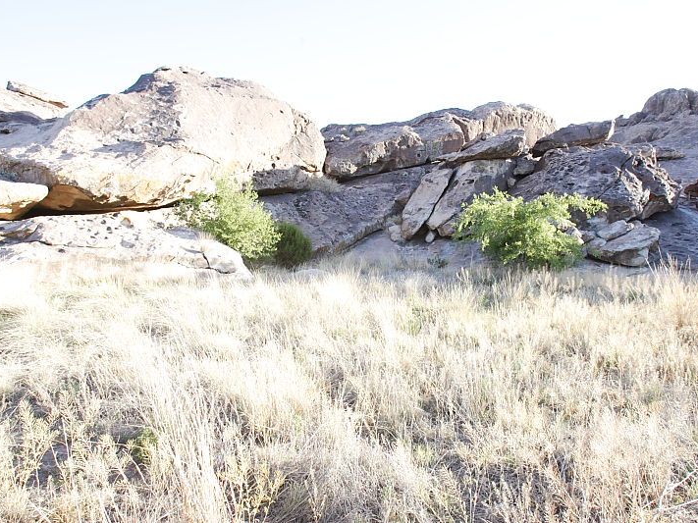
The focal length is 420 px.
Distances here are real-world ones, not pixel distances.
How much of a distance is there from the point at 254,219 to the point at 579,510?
938 centimetres

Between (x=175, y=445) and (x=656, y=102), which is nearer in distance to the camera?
(x=175, y=445)

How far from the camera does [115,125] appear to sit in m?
10.1

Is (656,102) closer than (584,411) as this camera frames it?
No

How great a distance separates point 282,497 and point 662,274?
8.04 m

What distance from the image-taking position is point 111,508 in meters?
2.12

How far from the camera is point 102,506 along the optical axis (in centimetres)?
194

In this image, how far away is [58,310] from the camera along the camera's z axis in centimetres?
561

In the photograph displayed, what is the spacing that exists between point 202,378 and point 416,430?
1809 mm

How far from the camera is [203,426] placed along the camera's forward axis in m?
2.67

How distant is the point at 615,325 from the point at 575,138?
1054 centimetres

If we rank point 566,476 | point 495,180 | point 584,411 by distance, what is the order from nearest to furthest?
point 566,476 < point 584,411 < point 495,180

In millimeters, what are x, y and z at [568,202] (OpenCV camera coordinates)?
(4672, -1251, 8669)

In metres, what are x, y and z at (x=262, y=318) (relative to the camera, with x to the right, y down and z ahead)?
(-1.08, 0.71, 5.28)

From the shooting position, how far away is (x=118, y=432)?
9.15 ft

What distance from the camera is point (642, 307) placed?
16.7 feet

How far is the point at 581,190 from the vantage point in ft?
35.2

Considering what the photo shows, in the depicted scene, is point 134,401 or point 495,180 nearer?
point 134,401

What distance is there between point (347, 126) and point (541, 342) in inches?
657

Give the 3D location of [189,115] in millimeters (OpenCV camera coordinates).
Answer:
(-4063, -3754, 10892)

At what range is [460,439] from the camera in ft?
8.87

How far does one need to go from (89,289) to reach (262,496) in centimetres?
573

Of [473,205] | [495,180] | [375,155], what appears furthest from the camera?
[375,155]
